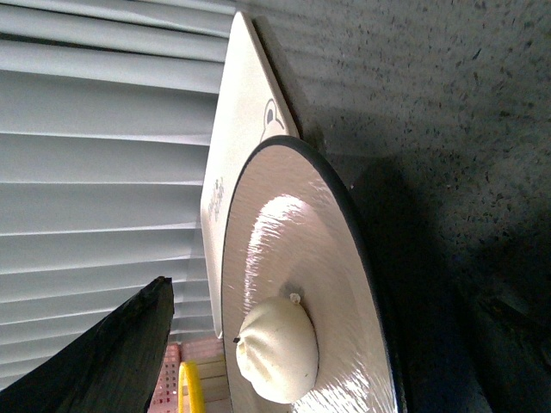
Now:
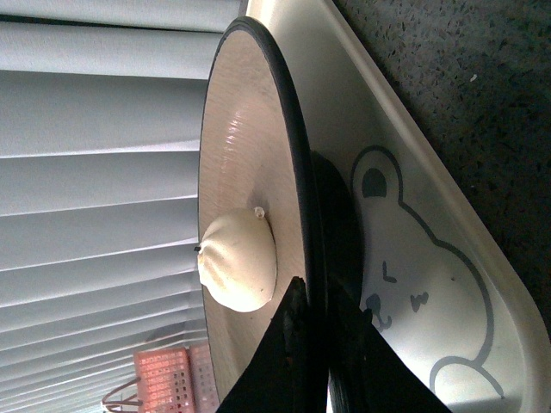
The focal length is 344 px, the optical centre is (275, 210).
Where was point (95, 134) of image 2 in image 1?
[125, 123]
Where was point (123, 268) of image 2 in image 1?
[130, 247]
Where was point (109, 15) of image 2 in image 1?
[144, 45]
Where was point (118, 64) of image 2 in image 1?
[146, 75]
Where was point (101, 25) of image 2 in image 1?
[138, 51]
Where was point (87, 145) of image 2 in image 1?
[119, 131]
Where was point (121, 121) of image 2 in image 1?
[143, 116]
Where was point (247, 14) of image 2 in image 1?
[226, 45]
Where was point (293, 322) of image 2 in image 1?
on the gripper
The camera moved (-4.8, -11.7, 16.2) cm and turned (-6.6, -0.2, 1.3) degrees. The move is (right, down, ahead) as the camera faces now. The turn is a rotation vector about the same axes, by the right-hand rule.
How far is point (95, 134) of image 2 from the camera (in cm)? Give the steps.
Match in image 1: (125, 123)
Lens distortion: small
With the camera's turn undone = (125, 123) rotated by (6.6, 0.2, -1.3) degrees = (119, 83)
Disparity in y = 83 - 134 = -51 px
Pixels from centre = 83 - 210 = -127 px
Depth = (focal length × move down - pixels from centre × move ahead) / disparity = (344 × (-11.7) - (-127) × 16.2) / (-51) = (-4024.8 - (-2057.4)) / (-51) = -1967.4 / (-51) = 38.6 cm
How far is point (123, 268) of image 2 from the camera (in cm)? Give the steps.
Match in image 1: (130, 247)
Lens distortion: small
With the camera's turn undone = (130, 247) rotated by (6.6, 0.2, -1.3) degrees = (133, 210)
Disparity in y = 210 - 268 = -58 px
Pixels from centre = 210 - 210 = 0 px
Depth = (focal length × move down - pixels from centre × move ahead) / disparity = (344 × (-11.7) - 0 × 16.2) / (-58) = (-4024.8 - 0) / (-58) = -4024.8 / (-58) = 69.4 cm
